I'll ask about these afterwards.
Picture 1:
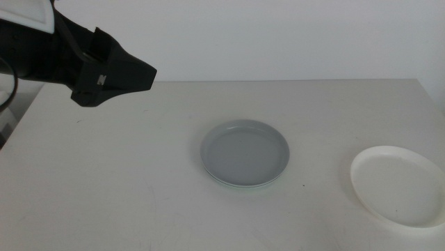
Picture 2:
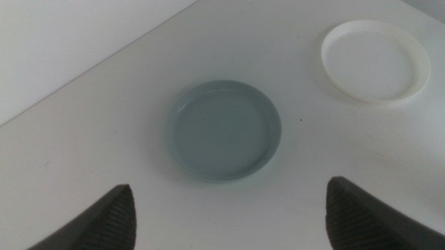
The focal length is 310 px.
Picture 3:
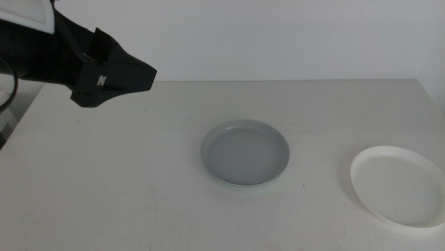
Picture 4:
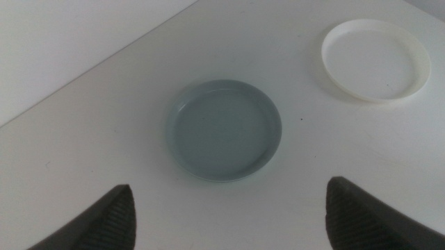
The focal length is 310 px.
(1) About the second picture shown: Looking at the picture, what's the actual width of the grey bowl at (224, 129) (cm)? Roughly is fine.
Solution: 19 centimetres.
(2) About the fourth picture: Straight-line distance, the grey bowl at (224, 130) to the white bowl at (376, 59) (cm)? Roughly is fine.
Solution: 32 centimetres.
